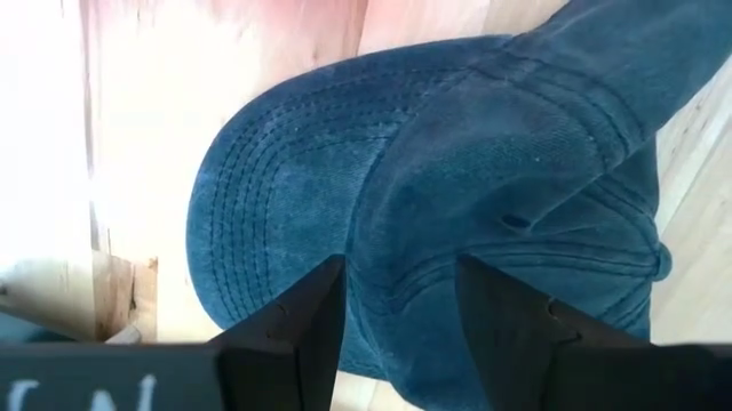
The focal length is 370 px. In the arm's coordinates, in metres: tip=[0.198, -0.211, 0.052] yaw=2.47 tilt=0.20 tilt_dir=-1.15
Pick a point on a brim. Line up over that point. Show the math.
Brim: pixel (269, 171)
Going straight down, the gripper lands at: (410, 242)
Gap right in the image: about -0.056 m
Gap up in the image: about 0.024 m
Image right, in the arm's axes = (cos(yaw), sin(yaw)) = (cos(2.47), sin(2.47)) = (-0.783, 0.622)
Image up, in the arm's axes = (-sin(yaw), cos(yaw)) = (-0.622, -0.783)
Move = gap right * image right + gap up * image up = -0.056 * (-0.783, 0.622) + 0.024 * (-0.622, -0.783) = (0.029, -0.054) m
Target = tip + move = (0.198, -0.211) + (0.029, -0.054) = (0.227, -0.265) m
Distance to move = sqrt(0.029^2 + (-0.054)^2) = 0.061 m
Lined up already (within 0.02 m)? 0.061 >= 0.02, so no
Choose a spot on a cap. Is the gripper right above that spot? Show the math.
Cap: pixel (458, 171)
Going straight down, the gripper lands at: (410, 242)
Gap right in the image: about 0.015 m
Gap up in the image: about 0.027 m
Image right, in the arm's axes = (cos(yaw), sin(yaw)) = (cos(2.47), sin(2.47)) = (-0.783, 0.622)
Image up, in the arm's axes = (-sin(yaw), cos(yaw)) = (-0.622, -0.783)
Move = gap right * image right + gap up * image up = 0.015 * (-0.783, 0.622) + 0.027 * (-0.622, -0.783) = (-0.029, -0.012) m
Target = tip + move = (0.198, -0.211) + (-0.029, -0.012) = (0.169, -0.223) m
Distance to move = sqrt((-0.029)^2 + (-0.012)^2) = 0.031 m
Lined up (within 0.02 m)? 0.031 >= 0.02, so no
